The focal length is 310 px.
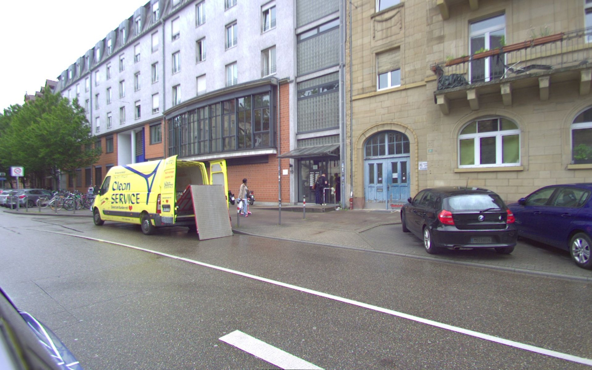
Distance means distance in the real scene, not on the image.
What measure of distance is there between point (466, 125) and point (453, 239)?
7.54m

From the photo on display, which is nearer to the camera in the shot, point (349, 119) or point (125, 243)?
point (125, 243)

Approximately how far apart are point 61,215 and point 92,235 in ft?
32.9

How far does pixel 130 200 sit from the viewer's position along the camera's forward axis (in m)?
10.9

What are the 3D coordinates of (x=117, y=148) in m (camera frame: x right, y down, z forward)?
(-19.28, -3.84, 34.01)

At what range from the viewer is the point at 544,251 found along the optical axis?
6.62 meters

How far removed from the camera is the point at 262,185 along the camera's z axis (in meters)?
19.4

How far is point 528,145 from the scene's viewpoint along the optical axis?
1053 cm

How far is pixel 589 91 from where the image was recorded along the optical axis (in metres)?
9.46

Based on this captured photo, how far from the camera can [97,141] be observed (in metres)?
37.5

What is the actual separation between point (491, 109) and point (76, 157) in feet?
119

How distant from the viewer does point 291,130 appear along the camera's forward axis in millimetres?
17806

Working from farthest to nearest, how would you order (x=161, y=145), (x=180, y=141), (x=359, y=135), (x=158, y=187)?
(x=161, y=145), (x=180, y=141), (x=359, y=135), (x=158, y=187)

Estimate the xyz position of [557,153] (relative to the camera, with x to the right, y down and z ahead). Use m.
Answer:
(8.71, -0.97, 10.05)

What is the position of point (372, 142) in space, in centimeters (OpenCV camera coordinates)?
(441, -217, 1666)

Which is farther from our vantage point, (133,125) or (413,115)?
(133,125)

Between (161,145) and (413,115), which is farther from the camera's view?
(161,145)

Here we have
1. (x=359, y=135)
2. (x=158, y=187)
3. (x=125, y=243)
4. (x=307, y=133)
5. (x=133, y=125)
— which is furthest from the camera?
(x=133, y=125)

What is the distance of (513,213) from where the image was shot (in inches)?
241

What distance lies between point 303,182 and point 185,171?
8.22m

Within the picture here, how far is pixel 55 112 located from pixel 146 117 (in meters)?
10.2

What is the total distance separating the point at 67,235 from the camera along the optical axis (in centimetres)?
1026

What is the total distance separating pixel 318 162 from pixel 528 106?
10743mm
